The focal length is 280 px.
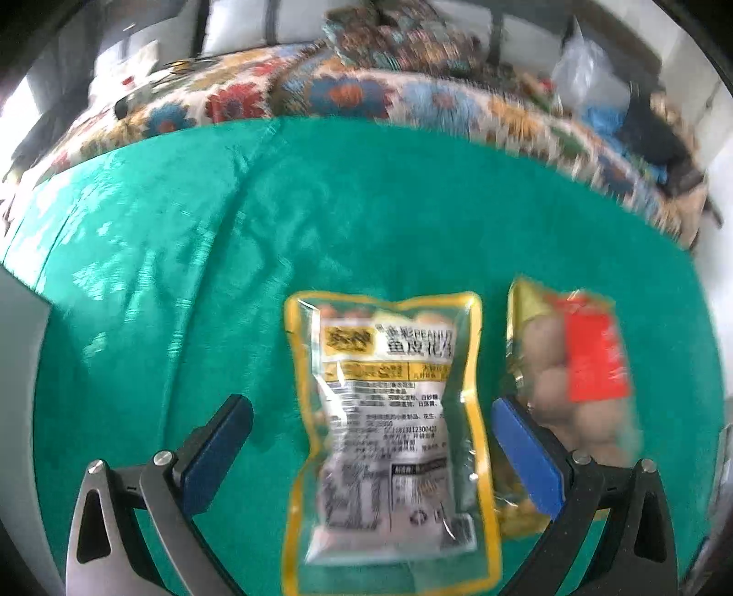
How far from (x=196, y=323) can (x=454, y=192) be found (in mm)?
201

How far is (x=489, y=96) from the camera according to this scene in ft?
1.503

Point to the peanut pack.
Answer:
(385, 431)

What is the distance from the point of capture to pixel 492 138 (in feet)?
1.328

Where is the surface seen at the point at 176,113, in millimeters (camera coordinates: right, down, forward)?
(-400, -414, 365)

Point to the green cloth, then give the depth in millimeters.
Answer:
(183, 275), 151 millimeters

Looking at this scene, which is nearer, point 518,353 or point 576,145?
point 518,353

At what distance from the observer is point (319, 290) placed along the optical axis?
0.154m

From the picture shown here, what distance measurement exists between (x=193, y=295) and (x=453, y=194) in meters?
0.195

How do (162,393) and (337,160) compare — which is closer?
(162,393)

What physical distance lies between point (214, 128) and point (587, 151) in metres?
0.753

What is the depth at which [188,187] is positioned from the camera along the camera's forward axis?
0.180 m

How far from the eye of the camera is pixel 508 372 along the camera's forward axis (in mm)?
145

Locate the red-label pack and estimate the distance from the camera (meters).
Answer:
(582, 367), 0.103 meters

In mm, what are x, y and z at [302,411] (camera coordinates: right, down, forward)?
(-32, 47, 127)

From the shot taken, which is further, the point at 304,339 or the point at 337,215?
the point at 337,215

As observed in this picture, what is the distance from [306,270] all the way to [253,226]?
0.172ft

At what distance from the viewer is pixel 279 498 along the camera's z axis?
11.1 cm

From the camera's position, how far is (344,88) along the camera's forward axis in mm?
398

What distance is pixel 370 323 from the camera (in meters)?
0.134
